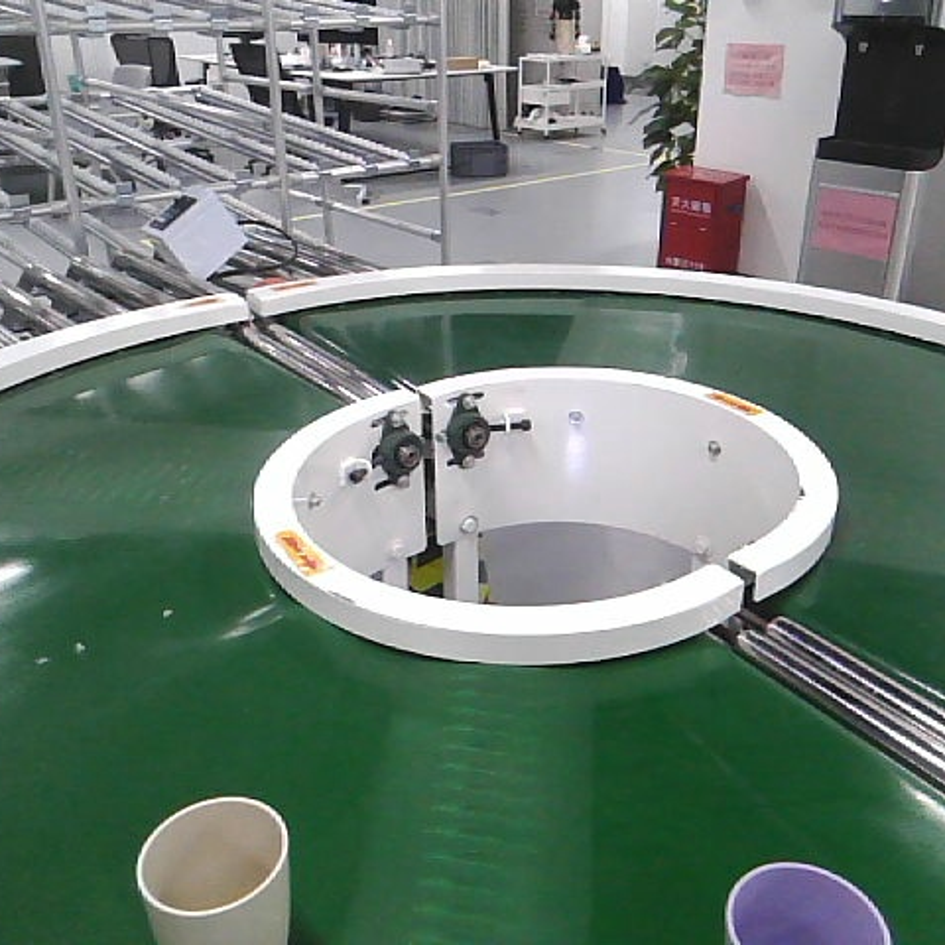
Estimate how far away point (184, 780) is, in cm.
71.7
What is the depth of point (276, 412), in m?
1.316
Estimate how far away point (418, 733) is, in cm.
75.1
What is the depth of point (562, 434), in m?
1.359
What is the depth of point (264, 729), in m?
0.762
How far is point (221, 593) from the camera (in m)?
0.939
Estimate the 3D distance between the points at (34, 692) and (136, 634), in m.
0.105
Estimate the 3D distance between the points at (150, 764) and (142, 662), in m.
0.135
